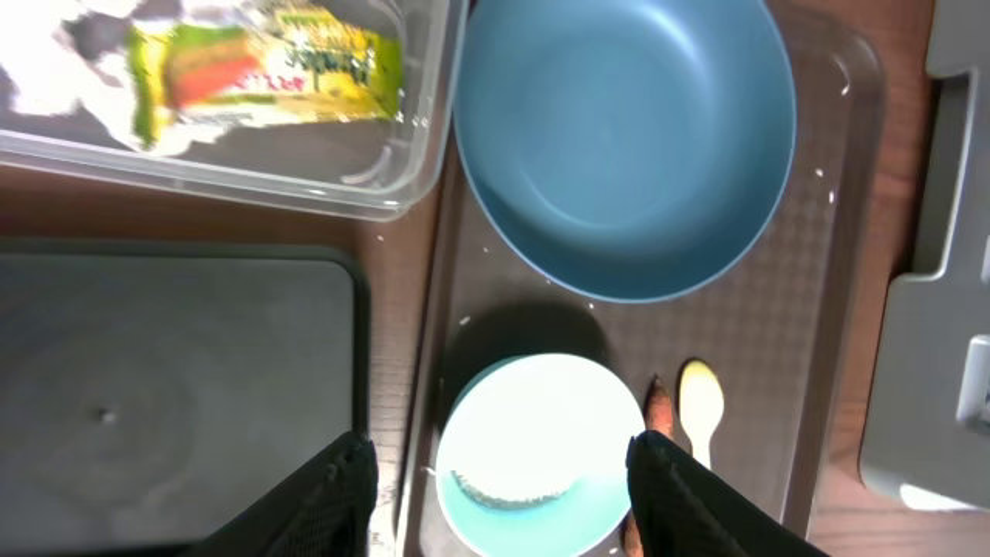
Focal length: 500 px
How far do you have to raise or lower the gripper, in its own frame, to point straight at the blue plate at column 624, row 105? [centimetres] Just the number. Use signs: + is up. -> 3.1
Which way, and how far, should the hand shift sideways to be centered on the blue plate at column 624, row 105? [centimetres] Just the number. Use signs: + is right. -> 7.8
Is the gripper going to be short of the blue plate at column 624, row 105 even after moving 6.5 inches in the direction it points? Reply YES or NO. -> YES
